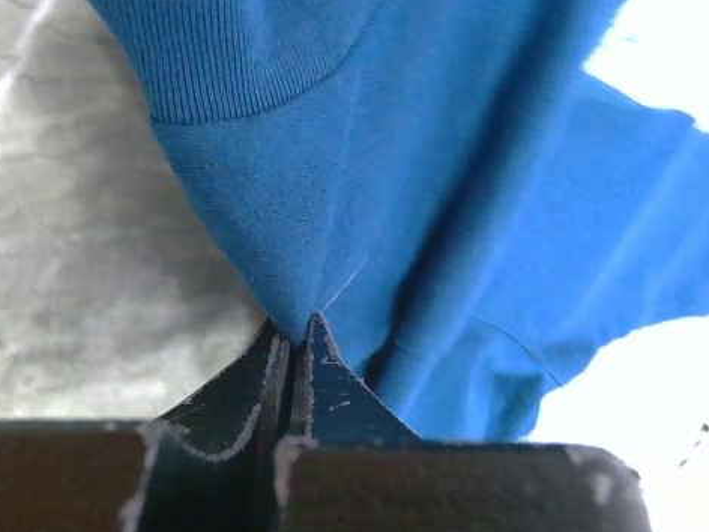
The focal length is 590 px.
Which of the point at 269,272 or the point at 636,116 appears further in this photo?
the point at 636,116

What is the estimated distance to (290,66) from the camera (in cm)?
12.3

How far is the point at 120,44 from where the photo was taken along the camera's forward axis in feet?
0.35

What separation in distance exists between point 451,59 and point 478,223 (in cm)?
4.9

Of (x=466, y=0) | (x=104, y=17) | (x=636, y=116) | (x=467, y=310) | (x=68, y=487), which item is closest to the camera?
(x=68, y=487)

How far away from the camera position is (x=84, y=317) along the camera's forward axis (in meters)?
0.14

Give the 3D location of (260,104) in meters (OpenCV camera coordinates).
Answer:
(-0.020, -0.034, 0.122)

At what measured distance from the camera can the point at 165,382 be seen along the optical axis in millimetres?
163

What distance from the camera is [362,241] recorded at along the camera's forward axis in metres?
0.17

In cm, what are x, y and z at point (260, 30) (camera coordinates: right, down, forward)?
(-1.9, -4.7, 11.4)

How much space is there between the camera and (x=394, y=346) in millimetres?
195

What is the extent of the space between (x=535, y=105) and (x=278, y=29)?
84mm

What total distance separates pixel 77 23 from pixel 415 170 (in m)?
0.10

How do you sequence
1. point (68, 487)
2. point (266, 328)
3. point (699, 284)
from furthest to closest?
point (699, 284) → point (266, 328) → point (68, 487)

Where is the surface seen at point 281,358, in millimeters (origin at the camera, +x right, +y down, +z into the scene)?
(-14, 17, 109)

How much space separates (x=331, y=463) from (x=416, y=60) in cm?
13.5

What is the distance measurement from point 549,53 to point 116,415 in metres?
0.15

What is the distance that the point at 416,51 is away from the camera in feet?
0.49

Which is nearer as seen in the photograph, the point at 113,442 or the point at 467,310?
the point at 113,442

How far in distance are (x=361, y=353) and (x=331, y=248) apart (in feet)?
0.15

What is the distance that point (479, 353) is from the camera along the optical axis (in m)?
0.22

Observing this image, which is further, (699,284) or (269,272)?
(699,284)

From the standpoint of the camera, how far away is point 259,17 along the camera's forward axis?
0.370 feet
